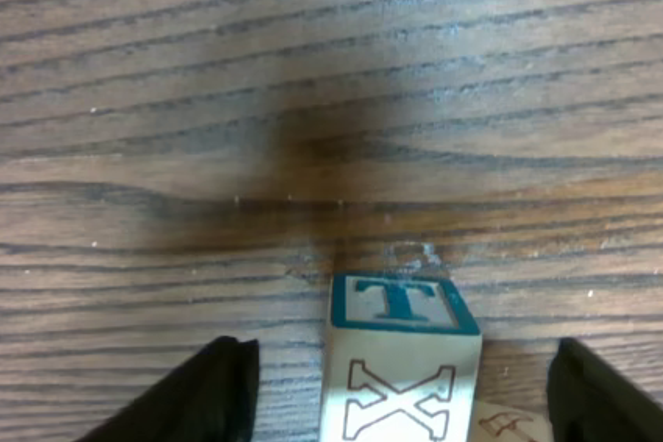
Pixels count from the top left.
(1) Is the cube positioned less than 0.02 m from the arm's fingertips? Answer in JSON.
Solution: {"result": true}
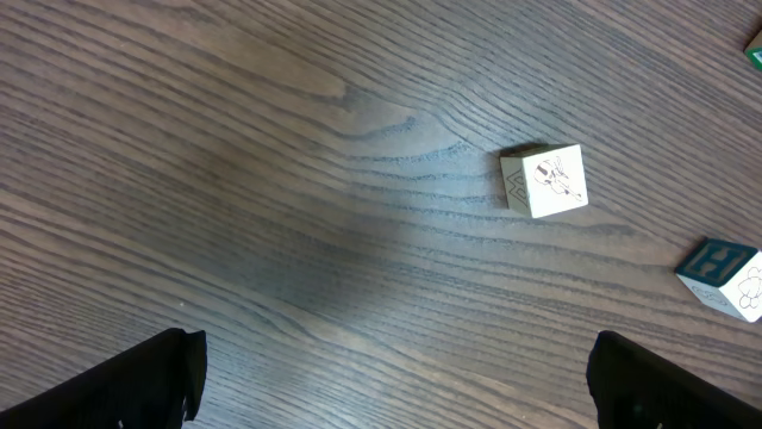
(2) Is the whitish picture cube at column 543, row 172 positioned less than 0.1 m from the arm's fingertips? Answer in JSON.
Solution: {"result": false}
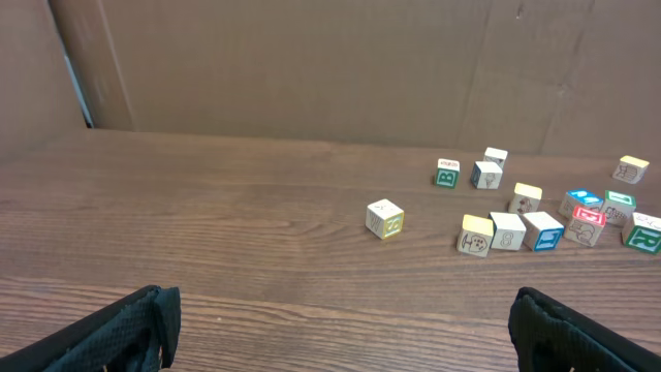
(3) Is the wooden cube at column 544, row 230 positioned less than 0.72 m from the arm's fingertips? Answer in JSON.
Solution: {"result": true}
